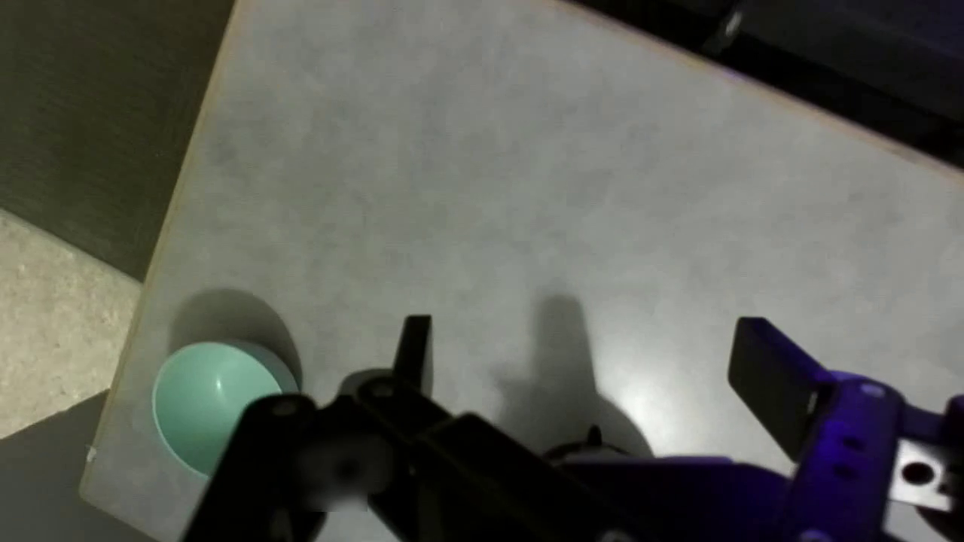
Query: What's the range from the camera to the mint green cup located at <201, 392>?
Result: about 60.7 cm
